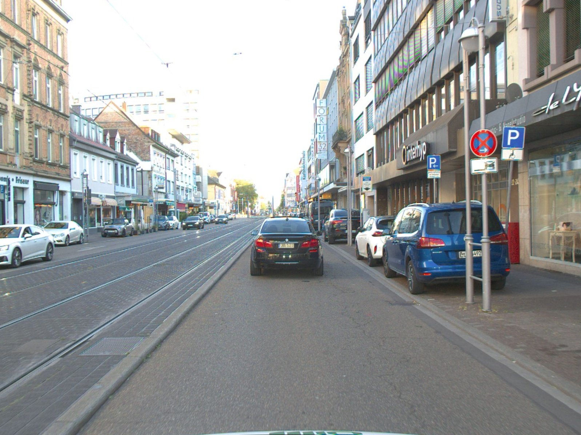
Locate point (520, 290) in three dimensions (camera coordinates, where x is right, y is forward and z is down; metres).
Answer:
(4.40, 11.25, 1.33)

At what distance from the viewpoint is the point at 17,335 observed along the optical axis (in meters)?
7.43

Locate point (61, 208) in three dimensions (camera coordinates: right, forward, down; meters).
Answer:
(-17.74, 45.31, -0.66)

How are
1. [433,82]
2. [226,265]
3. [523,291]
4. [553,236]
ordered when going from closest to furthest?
1. [523,291]
2. [553,236]
3. [226,265]
4. [433,82]

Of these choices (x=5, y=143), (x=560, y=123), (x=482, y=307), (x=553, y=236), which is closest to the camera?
(x=482, y=307)

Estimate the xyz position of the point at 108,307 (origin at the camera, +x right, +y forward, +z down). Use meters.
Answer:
(-3.02, 9.72, 1.42)

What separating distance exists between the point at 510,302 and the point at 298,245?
5.42 metres

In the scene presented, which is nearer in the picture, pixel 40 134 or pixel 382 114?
pixel 382 114

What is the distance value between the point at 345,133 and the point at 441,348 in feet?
175

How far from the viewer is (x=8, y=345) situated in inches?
270

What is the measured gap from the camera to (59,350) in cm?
662

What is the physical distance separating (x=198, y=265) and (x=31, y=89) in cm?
2703

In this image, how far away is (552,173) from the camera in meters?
15.7

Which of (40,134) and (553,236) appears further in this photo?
(40,134)

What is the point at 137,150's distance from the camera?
250ft

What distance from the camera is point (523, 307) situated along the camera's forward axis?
30.7ft

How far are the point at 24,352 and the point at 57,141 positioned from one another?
131ft

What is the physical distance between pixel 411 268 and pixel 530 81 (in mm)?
7014

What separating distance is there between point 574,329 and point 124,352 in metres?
5.64

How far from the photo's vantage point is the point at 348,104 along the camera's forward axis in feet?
180

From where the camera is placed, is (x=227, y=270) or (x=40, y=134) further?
(x=40, y=134)

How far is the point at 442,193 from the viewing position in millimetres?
24943

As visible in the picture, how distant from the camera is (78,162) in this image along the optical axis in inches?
1896
